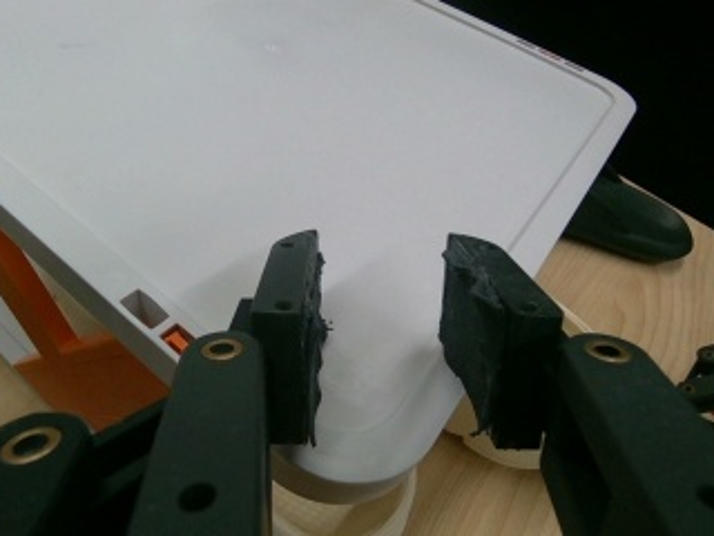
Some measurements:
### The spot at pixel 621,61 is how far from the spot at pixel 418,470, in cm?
52 centimetres.

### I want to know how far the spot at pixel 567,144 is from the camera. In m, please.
0.19 metres.

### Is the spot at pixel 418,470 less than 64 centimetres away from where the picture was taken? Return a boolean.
True

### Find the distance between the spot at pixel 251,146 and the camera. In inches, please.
6 inches.

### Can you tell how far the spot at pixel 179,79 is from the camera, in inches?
7 inches.

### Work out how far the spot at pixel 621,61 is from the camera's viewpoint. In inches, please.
22 inches.

